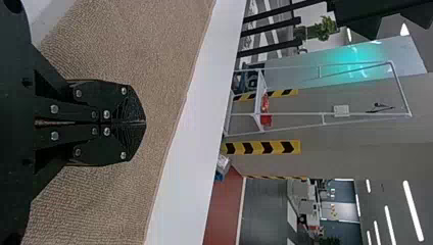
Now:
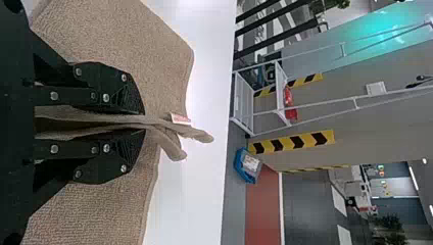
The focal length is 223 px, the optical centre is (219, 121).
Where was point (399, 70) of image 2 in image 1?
[362, 98]
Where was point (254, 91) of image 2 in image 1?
[234, 95]
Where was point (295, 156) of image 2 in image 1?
[262, 161]
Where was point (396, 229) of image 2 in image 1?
out of view
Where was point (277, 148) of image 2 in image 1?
[247, 151]
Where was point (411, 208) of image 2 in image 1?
[351, 233]
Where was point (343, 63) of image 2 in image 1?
[317, 84]
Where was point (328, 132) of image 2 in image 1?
[295, 142]
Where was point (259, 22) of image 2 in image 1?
[248, 33]
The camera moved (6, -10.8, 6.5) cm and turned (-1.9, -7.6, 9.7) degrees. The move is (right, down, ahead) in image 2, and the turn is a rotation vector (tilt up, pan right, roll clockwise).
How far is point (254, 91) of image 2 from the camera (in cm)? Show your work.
Match in image 1: (234, 95)
Lens distortion: small
With the camera's turn undone = (234, 95) rotated by (1.9, 7.6, -9.7) degrees = (259, 82)
Disparity in y = 82 - 91 = -9 px, too small to triangulate
Depth ≈ 249.2 cm
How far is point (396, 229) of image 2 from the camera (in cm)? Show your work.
Match in image 1: out of view, so can't triangulate
Depth ≈ 1082.4 cm
